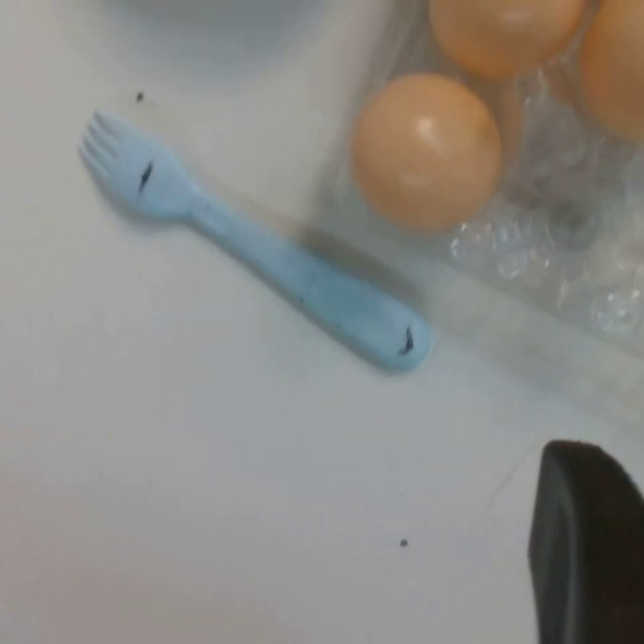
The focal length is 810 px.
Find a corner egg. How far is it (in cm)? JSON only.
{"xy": [427, 150], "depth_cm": 23.1}
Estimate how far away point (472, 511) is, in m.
0.297
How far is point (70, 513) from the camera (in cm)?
36.0
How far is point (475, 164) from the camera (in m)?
0.234
